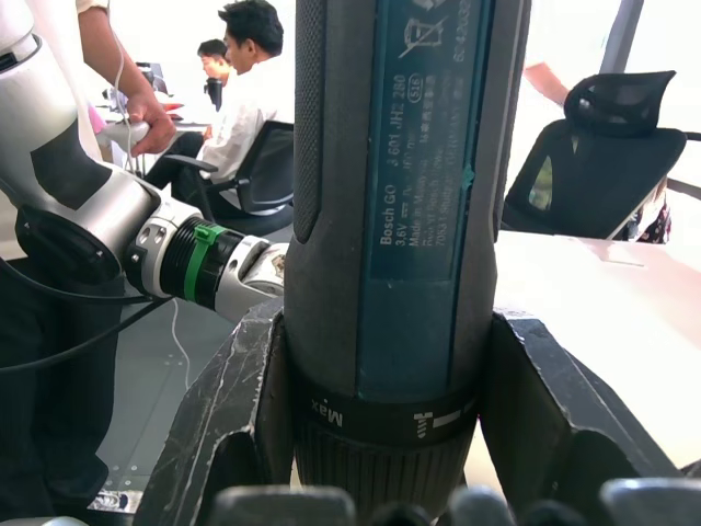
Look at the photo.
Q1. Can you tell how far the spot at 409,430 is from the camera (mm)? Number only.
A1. 72

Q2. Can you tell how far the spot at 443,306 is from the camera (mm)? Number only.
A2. 66

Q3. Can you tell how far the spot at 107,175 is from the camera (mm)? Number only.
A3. 277

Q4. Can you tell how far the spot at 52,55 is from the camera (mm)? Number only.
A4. 239

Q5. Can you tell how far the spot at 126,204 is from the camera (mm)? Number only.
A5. 276

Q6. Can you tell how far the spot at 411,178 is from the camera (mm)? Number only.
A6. 60

